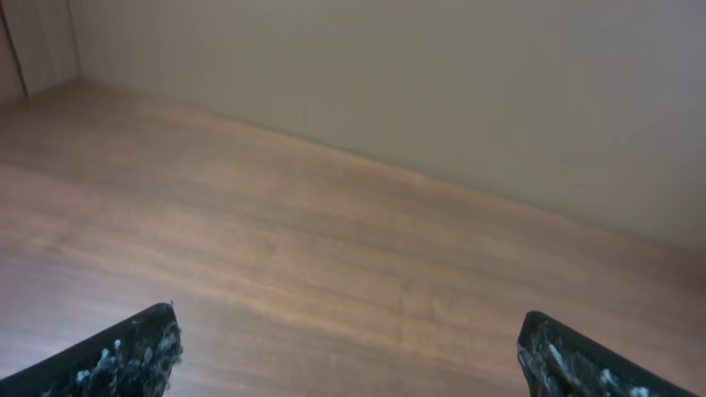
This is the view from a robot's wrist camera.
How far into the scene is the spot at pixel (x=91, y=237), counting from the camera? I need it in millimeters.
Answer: 378 mm
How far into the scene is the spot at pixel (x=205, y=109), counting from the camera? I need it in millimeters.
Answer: 673 mm
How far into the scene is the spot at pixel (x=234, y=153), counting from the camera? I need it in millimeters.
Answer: 575 mm
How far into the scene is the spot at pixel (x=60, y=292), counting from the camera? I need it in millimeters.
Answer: 322 mm
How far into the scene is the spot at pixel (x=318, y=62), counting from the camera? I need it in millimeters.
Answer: 601 mm
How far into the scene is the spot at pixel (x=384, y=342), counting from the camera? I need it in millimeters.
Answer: 364 mm
